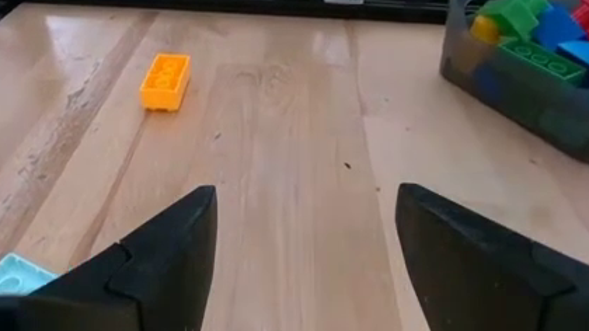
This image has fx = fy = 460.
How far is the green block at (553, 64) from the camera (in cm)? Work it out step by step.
True size ≈ 6.6 cm
Endpoints: (507, 42), (582, 78)
Size in the image = √((582 - 507)² + (78 - 42)²) = 83 px
Depth = focal length · true size / size in the image = 460 · 6.6 / 83 = 36.6 cm
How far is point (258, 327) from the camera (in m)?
0.246
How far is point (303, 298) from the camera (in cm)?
26.1
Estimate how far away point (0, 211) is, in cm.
30.6
